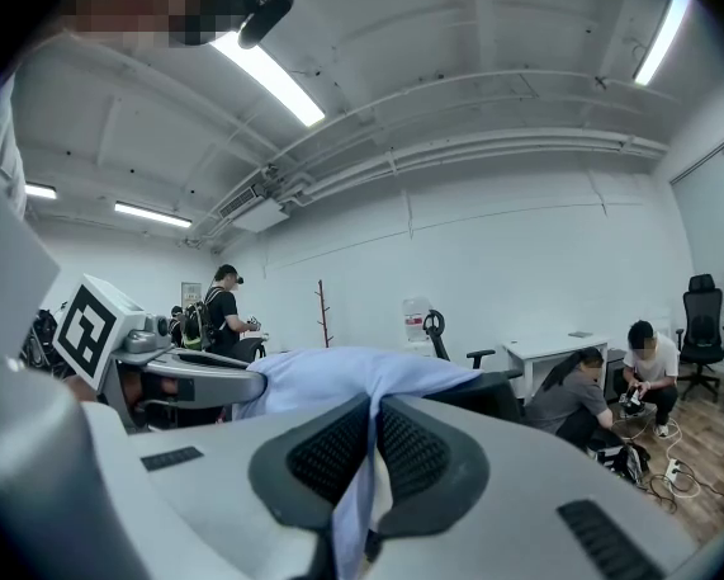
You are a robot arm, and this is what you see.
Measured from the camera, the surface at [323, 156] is 2.01 m away.
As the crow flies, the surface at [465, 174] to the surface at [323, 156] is 1.68 m.
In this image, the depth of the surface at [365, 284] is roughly 2.28 m.
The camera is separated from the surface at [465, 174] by 1.85 m.
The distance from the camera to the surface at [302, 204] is 2.35 m.
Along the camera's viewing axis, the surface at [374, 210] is 2.32 m out.
